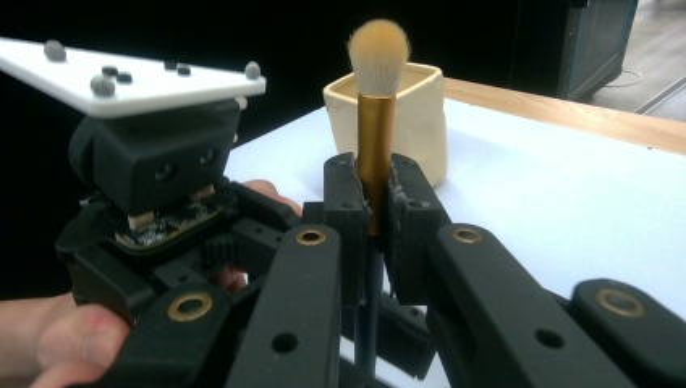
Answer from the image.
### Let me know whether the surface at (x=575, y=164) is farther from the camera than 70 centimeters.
no

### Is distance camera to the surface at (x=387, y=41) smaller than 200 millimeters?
yes

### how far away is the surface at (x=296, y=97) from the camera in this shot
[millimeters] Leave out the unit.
822

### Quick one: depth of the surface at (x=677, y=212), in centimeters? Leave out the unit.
26.0

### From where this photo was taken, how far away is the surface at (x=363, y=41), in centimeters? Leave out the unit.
8.8

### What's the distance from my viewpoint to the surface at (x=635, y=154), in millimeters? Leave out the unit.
322

